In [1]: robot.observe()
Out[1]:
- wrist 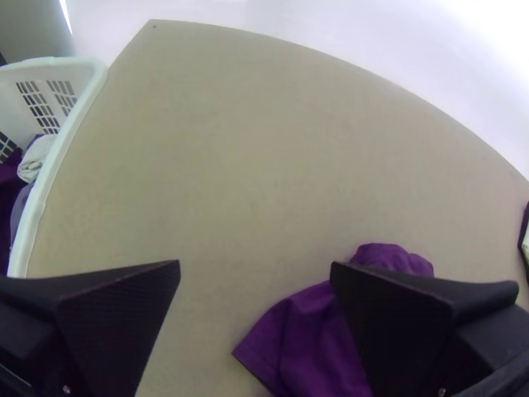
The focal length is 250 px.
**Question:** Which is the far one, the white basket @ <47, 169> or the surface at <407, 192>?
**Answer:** The surface at <407, 192>.

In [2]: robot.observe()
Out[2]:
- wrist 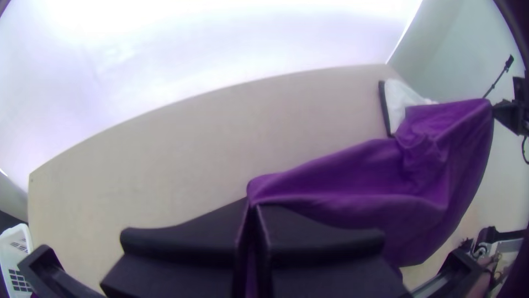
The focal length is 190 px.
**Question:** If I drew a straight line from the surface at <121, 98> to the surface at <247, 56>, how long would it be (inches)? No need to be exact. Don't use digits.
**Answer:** Thirteen inches.

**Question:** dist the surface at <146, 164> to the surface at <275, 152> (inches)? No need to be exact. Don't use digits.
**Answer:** Eight inches.

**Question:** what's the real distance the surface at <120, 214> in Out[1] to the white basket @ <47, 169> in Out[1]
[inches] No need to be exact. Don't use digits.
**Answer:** Five inches.

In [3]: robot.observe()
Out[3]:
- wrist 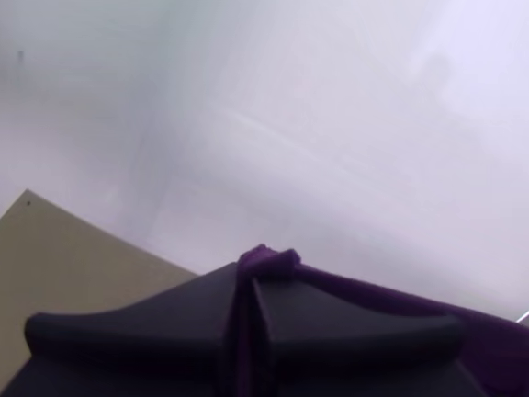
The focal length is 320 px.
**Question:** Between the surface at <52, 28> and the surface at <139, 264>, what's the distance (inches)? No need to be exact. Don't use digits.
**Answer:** Seventeen inches.

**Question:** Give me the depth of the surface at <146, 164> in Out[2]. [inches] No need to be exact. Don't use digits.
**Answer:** Ten inches.

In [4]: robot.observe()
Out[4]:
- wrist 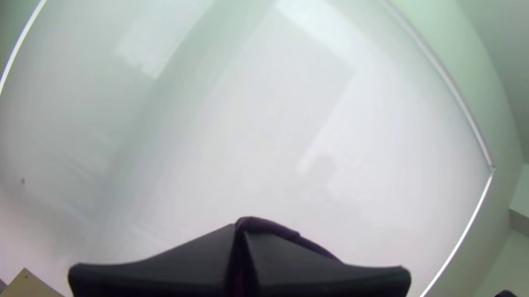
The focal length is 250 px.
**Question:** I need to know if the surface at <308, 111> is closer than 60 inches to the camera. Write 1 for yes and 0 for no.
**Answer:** 1

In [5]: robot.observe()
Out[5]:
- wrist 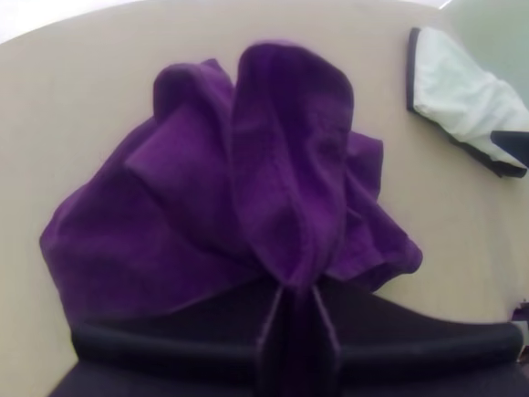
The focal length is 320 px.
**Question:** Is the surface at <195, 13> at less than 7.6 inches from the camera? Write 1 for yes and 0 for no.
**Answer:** 0

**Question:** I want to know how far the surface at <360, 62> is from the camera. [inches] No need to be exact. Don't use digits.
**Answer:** Sixteen inches.

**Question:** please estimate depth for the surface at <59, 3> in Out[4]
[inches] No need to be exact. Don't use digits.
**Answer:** Seventeen inches.

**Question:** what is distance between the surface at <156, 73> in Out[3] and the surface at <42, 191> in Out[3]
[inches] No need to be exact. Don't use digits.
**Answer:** Sixteen inches.

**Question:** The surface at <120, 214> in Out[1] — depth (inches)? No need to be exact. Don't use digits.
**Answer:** Nine inches.

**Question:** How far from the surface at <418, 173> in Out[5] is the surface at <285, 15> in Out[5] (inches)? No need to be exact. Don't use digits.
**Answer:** Eleven inches.

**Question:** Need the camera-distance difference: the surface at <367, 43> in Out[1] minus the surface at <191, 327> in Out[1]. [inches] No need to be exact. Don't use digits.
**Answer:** Eight inches.

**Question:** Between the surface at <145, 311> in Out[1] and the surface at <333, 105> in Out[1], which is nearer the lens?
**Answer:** The surface at <145, 311> in Out[1].

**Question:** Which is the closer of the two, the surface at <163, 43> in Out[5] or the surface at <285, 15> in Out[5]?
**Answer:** The surface at <163, 43> in Out[5].

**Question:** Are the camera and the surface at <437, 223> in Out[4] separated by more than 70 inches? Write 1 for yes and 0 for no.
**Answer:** 0

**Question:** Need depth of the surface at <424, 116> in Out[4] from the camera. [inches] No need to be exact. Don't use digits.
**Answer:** Twenty-eight inches.

